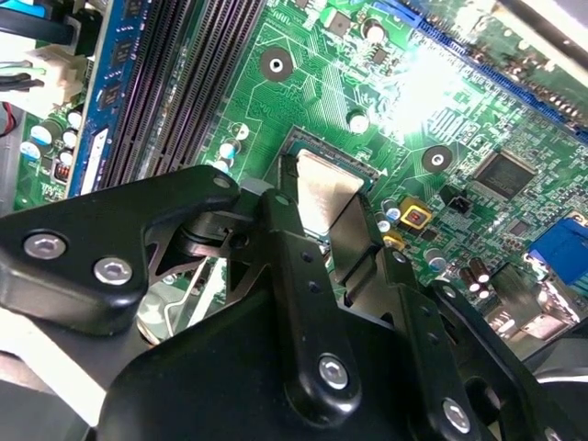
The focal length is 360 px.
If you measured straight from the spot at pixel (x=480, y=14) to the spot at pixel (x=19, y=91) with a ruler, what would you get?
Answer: ~13.3 centimeters
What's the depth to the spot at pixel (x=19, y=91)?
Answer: ~11.7 centimeters
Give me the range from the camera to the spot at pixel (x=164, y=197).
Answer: ~9.0 centimeters
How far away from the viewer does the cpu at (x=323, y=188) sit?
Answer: ~15.4 centimeters
